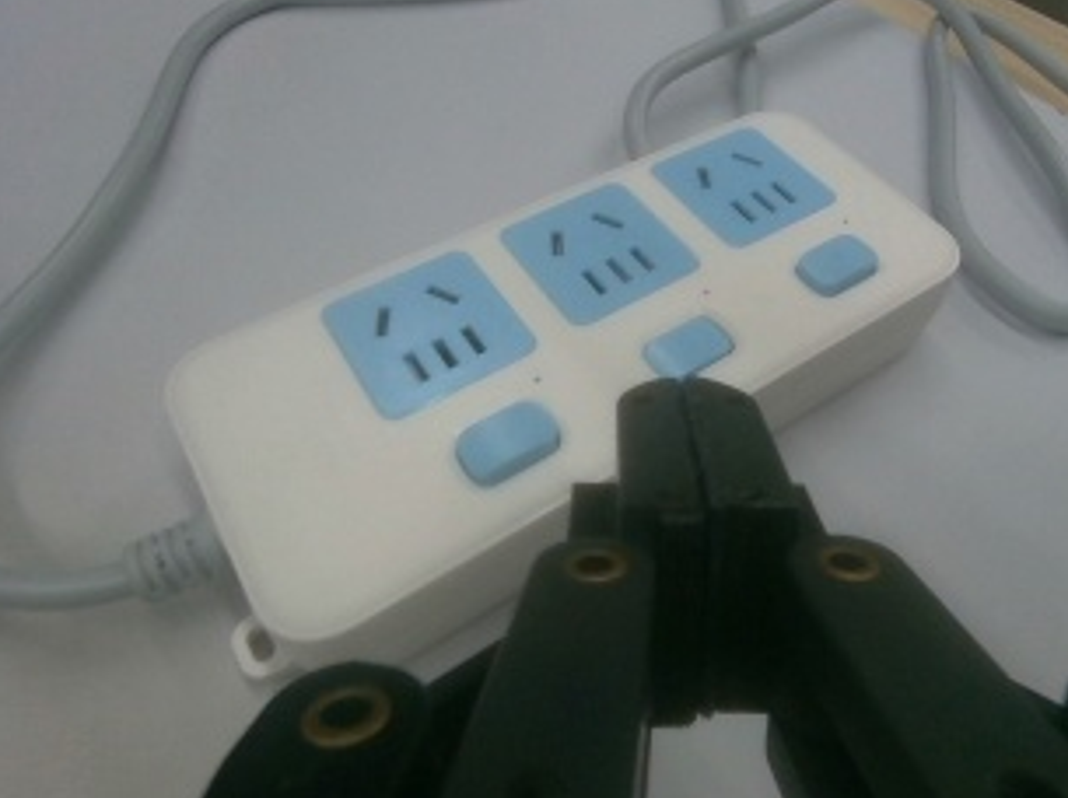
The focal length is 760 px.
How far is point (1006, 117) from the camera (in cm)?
25.1
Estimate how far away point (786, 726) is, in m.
0.07
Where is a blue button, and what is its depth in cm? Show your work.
Position in the image: (512, 439)
Endpoints: (464, 464), (552, 421)
Size in pixels = √((552 - 464)² + (464 - 421)²) = 98 px
Real size ≈ 1.8 cm
Depth = focal length × real size / size in pixels = 760 × 1.8 / 98 = 14.0 cm
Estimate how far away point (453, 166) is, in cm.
22.8
